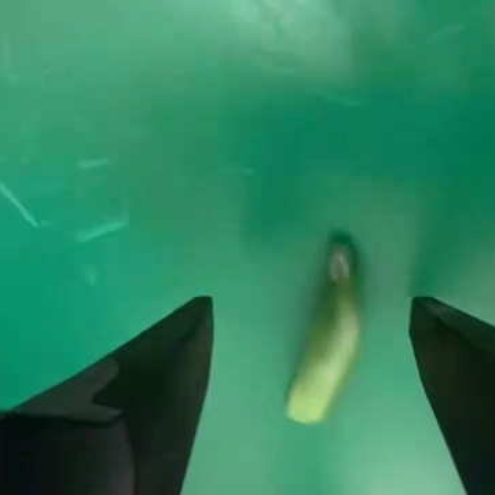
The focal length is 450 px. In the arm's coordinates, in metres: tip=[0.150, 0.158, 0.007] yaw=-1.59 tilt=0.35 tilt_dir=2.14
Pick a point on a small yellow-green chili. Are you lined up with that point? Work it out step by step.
Small yellow-green chili: at (323, 360)
Going straight down, the gripper lands at: (332, 304)
Error right in the picture ≈ -0.001 m
Error up in the picture ≈ -0.014 m
Picture right, in the arm's axes = (cos(yaw), sin(yaw)) = (cos(-1.59), sin(-1.59)) = (-0.019, -1.000)
Picture up, in the arm's axes = (-sin(yaw), cos(yaw)) = (1.000, -0.019)
Move = error right × picture right + error up × picture up = -0.001 × (-0.019, -1.000) + (-0.014) × (1.000, -0.019) = (-0.014, 0.001) m
Target = tip + move = (0.150, 0.158) + (-0.014, 0.001) = (0.136, 0.159) m
Distance to move = √((-0.014)² + 0.001²) = 0.014 m
Lined up (within 0.02 m)? 0.014 < 0.02, so yes
